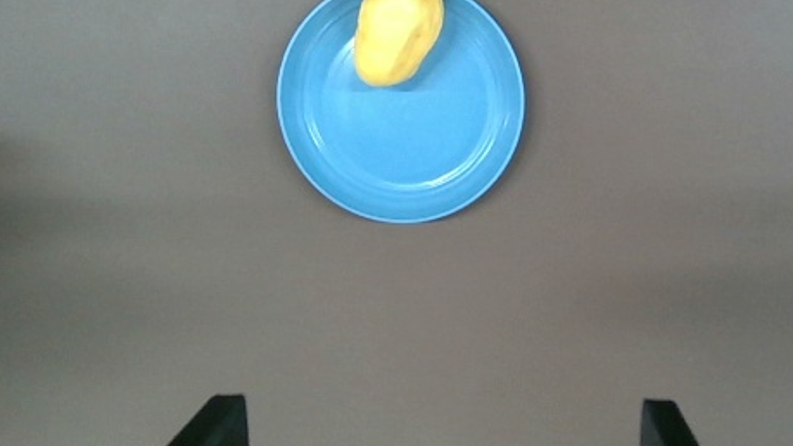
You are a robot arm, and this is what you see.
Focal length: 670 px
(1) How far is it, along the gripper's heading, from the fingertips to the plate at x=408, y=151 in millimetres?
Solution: 405 mm
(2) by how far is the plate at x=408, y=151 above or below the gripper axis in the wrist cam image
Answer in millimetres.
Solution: up 29 mm
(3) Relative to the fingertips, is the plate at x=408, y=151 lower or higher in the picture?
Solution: higher
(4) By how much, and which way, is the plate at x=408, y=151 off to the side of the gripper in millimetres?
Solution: left 58 mm
